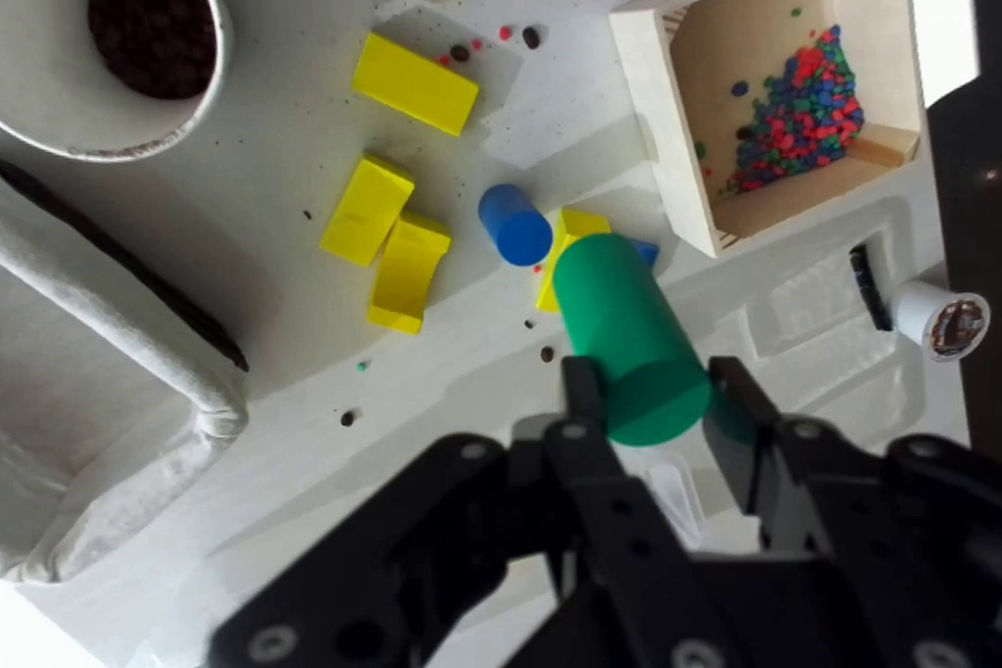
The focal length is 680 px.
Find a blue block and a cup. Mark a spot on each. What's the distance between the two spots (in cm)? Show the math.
Blue block: at (517, 225), depth ≈ 33.9 cm
Cup: at (38, 65), depth ≈ 26.3 cm
Offset in the image plane ≈ 19.0 cm
Depth offset = 33.9 - 26.3 = 7.6 cm
Straight-line distance = √(offset in the image plane² + depth offset²) = √(19.0² + 7.6²) = 20.5 cm
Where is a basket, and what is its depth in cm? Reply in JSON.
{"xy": [84, 279], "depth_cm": 28.6}
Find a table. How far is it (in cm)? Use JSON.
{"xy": [473, 362], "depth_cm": 42.9}
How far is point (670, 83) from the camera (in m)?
0.325
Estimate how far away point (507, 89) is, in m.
0.369
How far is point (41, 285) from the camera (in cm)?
27.7
